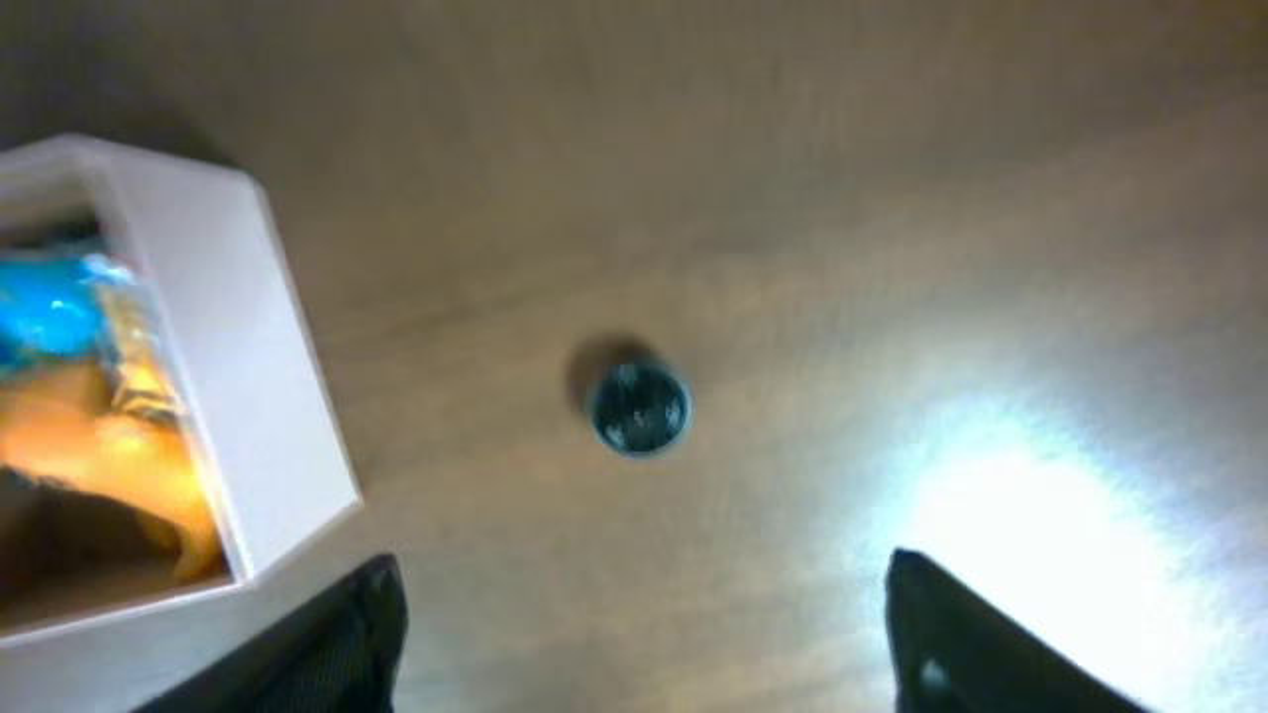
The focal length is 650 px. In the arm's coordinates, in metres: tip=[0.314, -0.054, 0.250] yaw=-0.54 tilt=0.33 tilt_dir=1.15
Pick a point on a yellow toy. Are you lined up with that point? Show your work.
Yellow toy: pixel (107, 454)
Going straight down, the gripper lands at: (648, 377)
Error right in the picture ≈ -0.242 m
Error up in the picture ≈ -0.032 m
Picture right, in the arm's axes = (cos(yaw), sin(yaw)) = (cos(-0.54), sin(-0.54)) = (0.858, -0.514)
Picture up, in the arm's axes = (-sin(yaw), cos(yaw)) = (0.514, 0.858)
Move = error right × picture right + error up × picture up = -0.242 × (0.858, -0.514) + (-0.032) × (0.514, 0.858) = (-0.224, 0.097) m
New position = tip + move = (0.314, -0.054) + (-0.224, 0.097) = (0.090, 0.043) m
Length of the move = √((-0.224)² + 0.097²) = 0.244 m
Lined up (within 0.02 m)? 0.244 ≥ 0.02, so no
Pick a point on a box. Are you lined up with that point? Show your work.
Box: pixel (179, 208)
Going straight down, the gripper lands at: (648, 377)
Error right in the picture ≈ -0.201 m
Error up in the picture ≈ 0.077 m
Picture right, in the arm's axes = (cos(yaw), sin(yaw)) = (cos(-0.54), sin(-0.54)) = (0.858, -0.514)
Picture up, in the arm's axes = (-sin(yaw), cos(yaw)) = (0.514, 0.858)
Move = error right × picture right + error up × picture up = -0.201 × (0.858, -0.514) + 0.077 × (0.514, 0.858) = (-0.133, 0.169) m
New position = tip + move = (0.314, -0.054) + (-0.133, 0.169) = (0.181, 0.115) m
Length of the move = √((-0.133)² + 0.169²) = 0.215 m
Lined up (within 0.02 m)? 0.215 ≥ 0.02, so no
